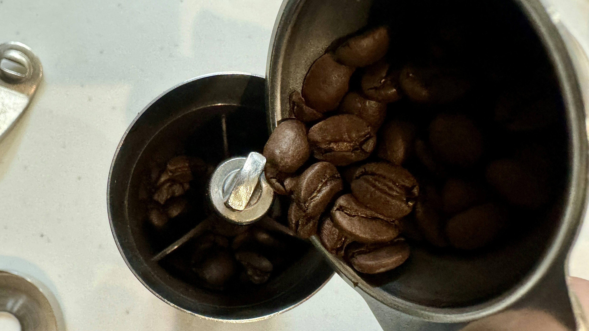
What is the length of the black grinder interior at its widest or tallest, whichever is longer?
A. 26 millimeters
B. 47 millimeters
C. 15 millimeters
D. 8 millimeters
B.
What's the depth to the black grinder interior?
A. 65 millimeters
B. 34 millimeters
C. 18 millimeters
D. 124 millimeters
D.
